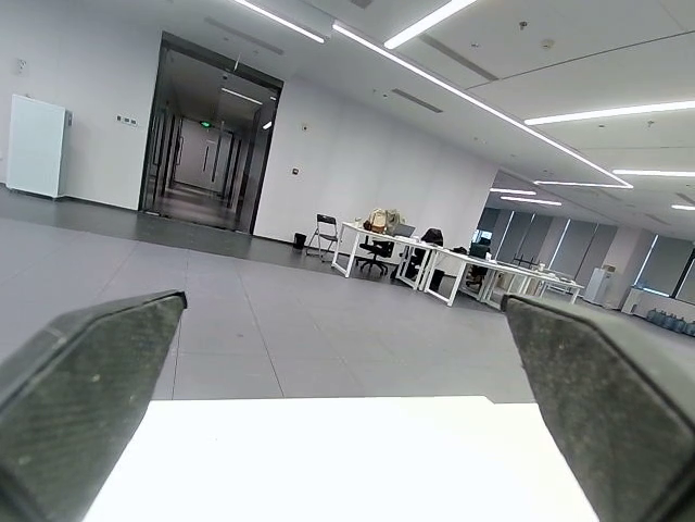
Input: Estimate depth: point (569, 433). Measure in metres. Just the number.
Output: 0.074
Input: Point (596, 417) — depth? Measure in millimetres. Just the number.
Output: 67
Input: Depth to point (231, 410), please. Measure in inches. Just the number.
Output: 16.0
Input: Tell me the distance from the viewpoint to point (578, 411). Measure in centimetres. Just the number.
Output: 7.1
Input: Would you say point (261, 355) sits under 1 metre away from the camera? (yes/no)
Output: no
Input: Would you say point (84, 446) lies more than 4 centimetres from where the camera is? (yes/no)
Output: yes
